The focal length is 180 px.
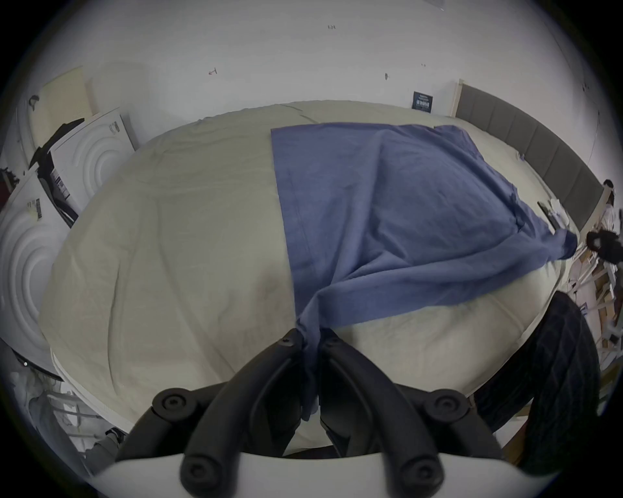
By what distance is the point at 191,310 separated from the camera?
13.9 centimetres

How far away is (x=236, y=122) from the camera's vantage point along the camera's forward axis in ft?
1.64

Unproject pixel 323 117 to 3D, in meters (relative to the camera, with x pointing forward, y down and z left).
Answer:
(0.459, -0.394, -0.036)

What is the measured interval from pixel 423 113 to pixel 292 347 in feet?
3.94

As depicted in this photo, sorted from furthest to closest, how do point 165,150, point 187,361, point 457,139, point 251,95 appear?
1. point 251,95
2. point 165,150
3. point 457,139
4. point 187,361

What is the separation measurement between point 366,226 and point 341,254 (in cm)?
4.5

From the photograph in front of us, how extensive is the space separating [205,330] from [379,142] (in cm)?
40.5

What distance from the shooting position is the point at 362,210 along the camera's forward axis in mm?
195

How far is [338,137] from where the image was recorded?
33.3cm

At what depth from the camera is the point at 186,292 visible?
0.490 feet

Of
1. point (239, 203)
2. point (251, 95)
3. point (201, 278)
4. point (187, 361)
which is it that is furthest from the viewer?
point (251, 95)

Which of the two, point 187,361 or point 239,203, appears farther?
point 239,203

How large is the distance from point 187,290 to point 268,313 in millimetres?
88

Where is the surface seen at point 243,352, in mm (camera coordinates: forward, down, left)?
(122, 79, 53)

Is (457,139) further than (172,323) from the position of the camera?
Yes

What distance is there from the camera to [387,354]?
120mm

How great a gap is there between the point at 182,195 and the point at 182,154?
233 millimetres

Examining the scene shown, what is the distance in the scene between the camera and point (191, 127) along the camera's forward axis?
1.909 ft

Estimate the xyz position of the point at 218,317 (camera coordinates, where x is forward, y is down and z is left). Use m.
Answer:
(0.137, 0.058, 0.079)

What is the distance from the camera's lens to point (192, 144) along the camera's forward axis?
40.2 cm

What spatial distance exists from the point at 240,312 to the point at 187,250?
0.339 ft

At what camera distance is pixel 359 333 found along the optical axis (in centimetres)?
13.3
